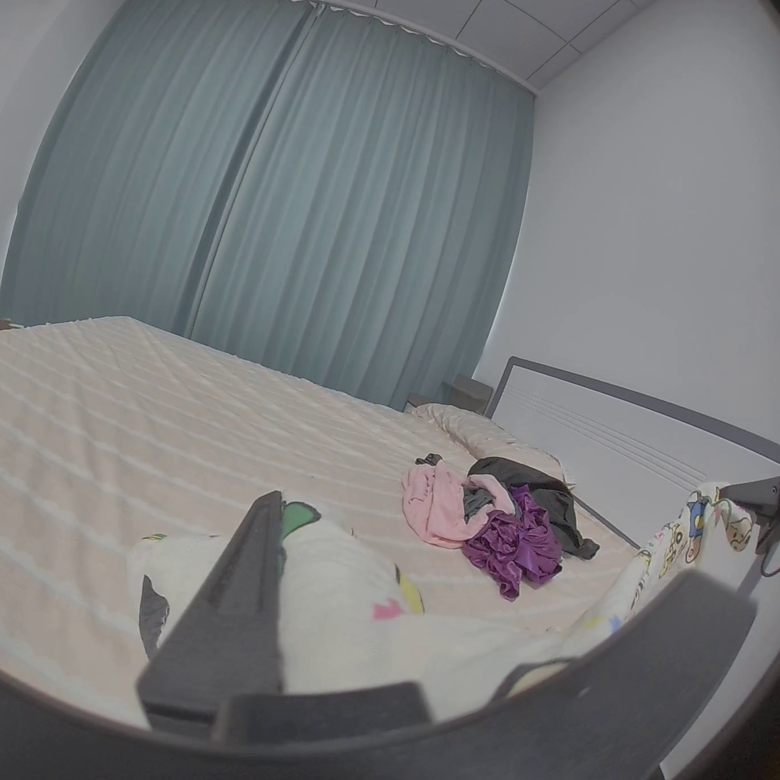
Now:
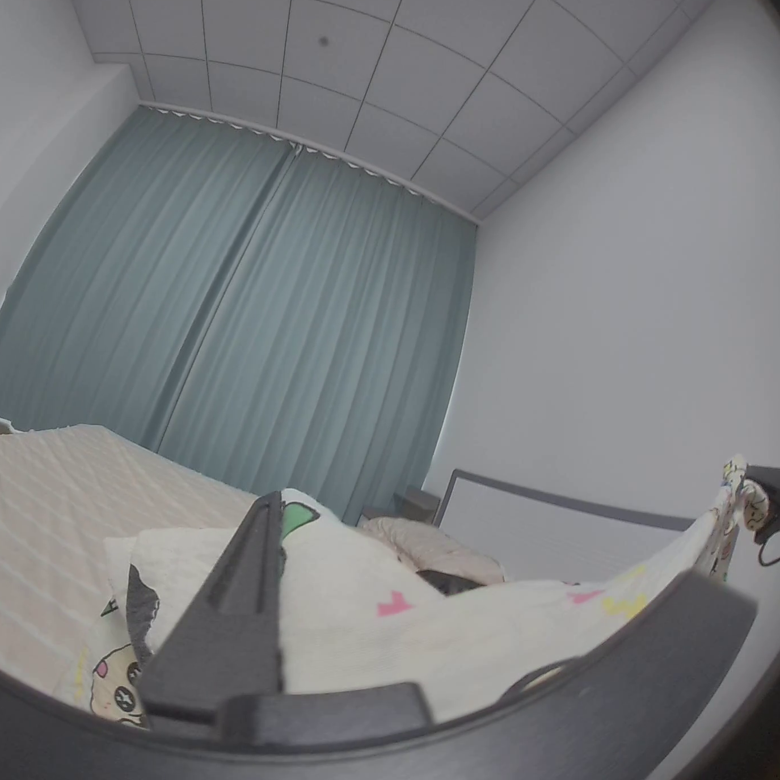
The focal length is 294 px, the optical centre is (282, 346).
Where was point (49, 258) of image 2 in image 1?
[56, 162]
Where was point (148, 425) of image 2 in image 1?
[178, 311]
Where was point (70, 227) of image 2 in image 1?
[73, 125]
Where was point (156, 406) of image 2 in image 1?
[185, 293]
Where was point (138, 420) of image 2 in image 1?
[167, 307]
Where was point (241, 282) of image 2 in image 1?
[267, 150]
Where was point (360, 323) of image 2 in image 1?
[406, 190]
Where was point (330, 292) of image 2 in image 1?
[370, 157]
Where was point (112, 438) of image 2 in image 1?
[138, 326]
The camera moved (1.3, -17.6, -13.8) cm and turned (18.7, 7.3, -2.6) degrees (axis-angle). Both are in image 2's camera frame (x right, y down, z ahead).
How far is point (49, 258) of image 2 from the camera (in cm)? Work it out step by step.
Match in image 1: (56, 162)
Lens distortion: too large to triangulate
Depth ≈ 178.4 cm
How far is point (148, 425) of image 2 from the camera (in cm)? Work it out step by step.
Match in image 1: (178, 311)
Lens distortion: too large to triangulate
Depth ≈ 164.7 cm
